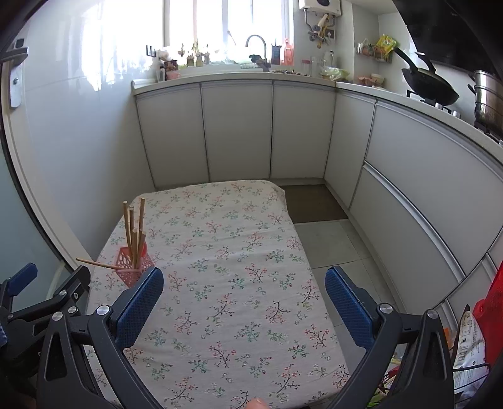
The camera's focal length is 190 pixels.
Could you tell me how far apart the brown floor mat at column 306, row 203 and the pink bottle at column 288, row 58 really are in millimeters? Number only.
1222

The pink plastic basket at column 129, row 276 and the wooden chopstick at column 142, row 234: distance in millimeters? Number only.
152

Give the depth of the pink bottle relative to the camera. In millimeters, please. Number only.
1203

